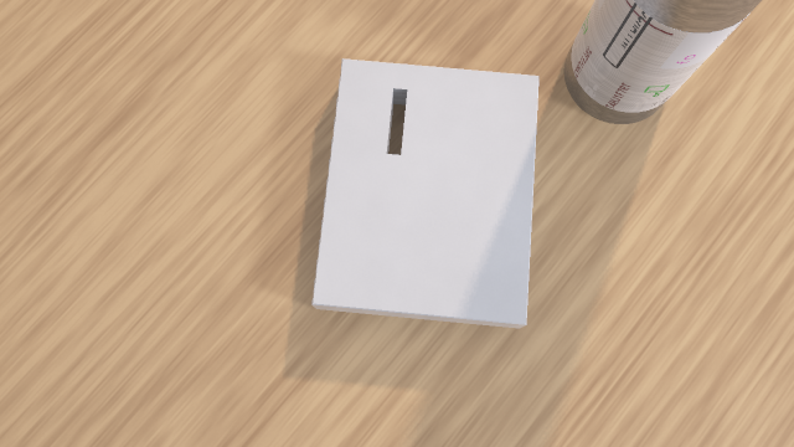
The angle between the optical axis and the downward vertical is 13°.
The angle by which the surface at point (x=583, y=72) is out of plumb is 0°.
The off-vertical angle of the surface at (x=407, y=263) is 90°.
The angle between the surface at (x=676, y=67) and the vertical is 0°.
